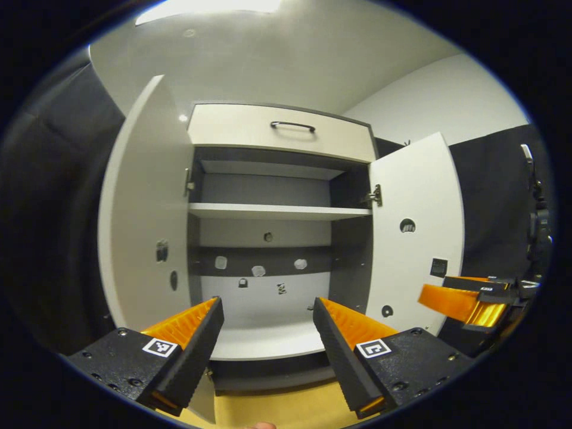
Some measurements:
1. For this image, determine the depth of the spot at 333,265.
Around 64.7 centimetres.
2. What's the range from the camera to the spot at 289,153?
Depth: 42.6 centimetres.
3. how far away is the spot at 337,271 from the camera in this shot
About 61.9 centimetres from the camera.
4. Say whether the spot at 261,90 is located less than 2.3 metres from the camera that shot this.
yes
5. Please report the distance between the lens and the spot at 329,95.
The depth is 146.7 centimetres.
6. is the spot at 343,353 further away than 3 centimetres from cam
yes
